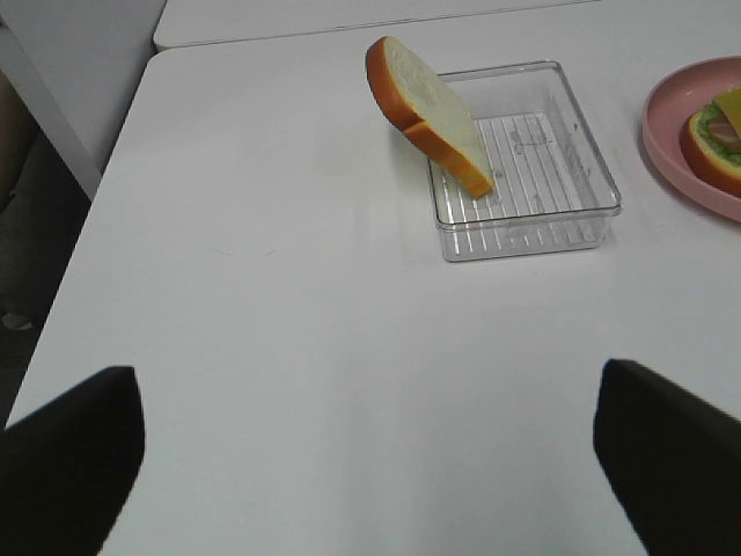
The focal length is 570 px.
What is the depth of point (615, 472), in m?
0.114
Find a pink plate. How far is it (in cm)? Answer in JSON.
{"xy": [690, 87], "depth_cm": 53.0}
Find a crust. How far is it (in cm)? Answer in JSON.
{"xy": [706, 165], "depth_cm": 45.9}
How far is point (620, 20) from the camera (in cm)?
64.0
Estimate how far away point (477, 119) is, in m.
0.555
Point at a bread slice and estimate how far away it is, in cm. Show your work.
Location: (415, 99)
Edges: (367, 52), (492, 177)
Span in pixels = √((492 − 367)² + (177 − 52)²) = 177 px
Physical span ≈ 14.4 cm
Depth = focal length × physical span / span in pixels = 570 × 14.4 / 177 = 46.4 cm
